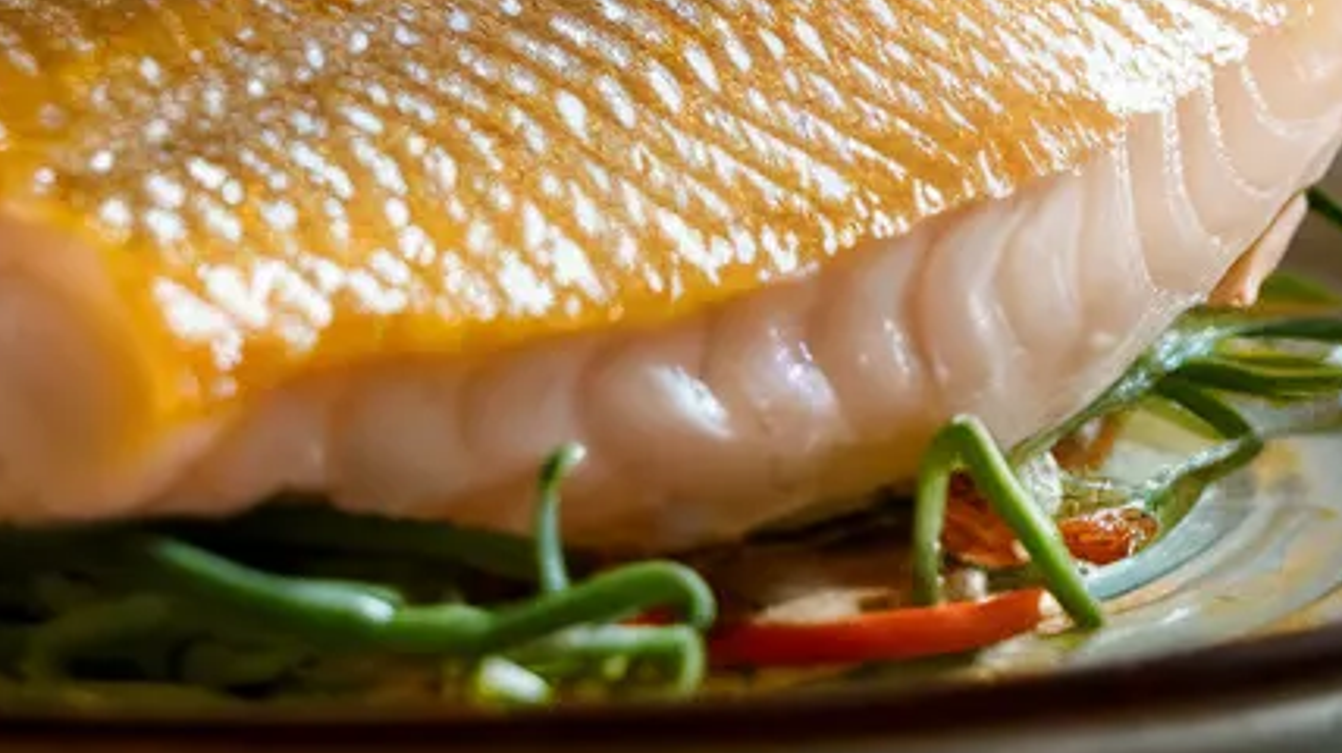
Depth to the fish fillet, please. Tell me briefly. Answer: Close to 53.7 cm.
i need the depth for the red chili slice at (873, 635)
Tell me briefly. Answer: Roughly 52.7 cm from the viewpoint.
